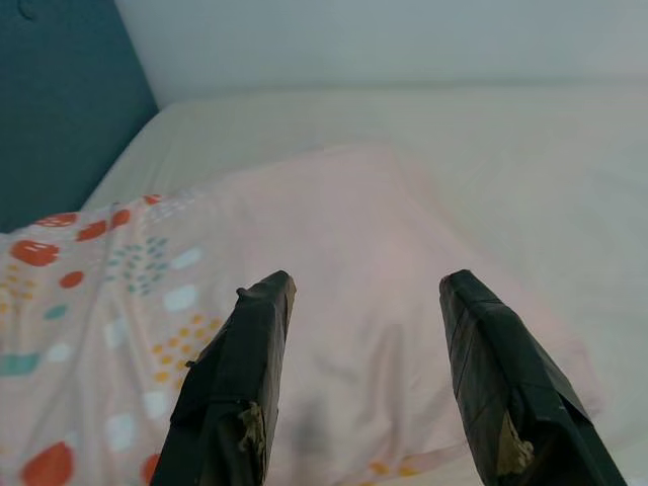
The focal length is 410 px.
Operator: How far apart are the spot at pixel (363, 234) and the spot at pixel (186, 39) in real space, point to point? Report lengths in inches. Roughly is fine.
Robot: Roughly 28 inches
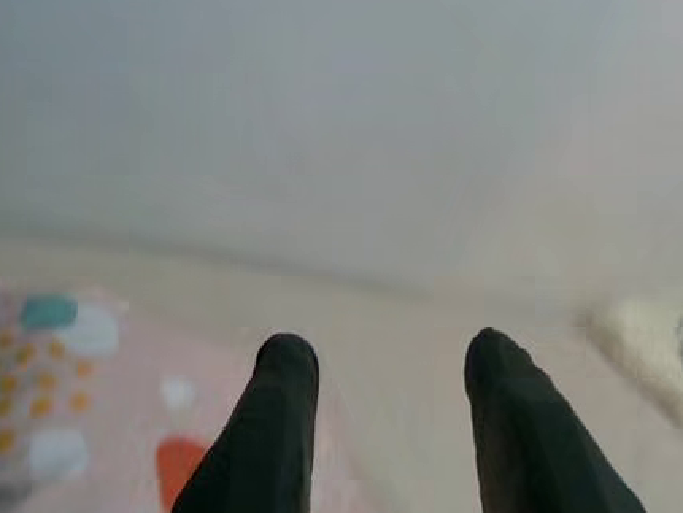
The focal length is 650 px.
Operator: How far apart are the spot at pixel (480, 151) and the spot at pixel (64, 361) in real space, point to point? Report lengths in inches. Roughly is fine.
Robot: Roughly 26 inches
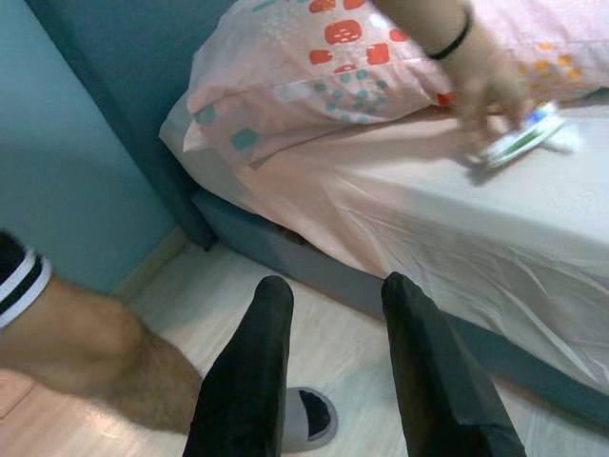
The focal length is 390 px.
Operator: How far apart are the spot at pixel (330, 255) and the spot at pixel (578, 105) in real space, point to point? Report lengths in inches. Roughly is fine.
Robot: Roughly 16 inches
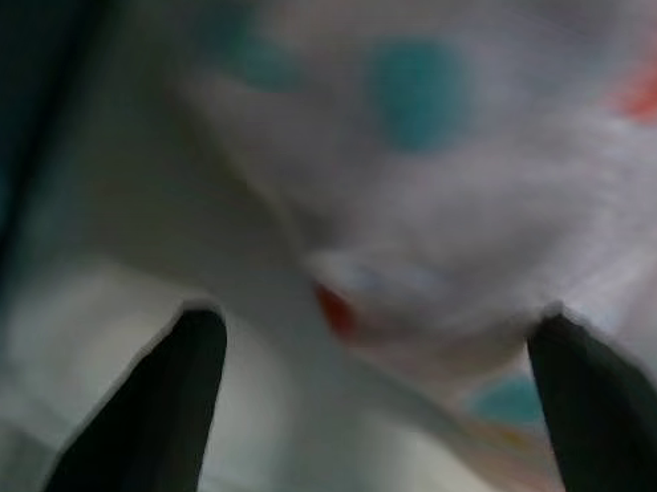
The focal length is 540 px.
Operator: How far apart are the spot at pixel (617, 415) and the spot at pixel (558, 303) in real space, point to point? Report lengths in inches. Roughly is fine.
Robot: Roughly 1 inch
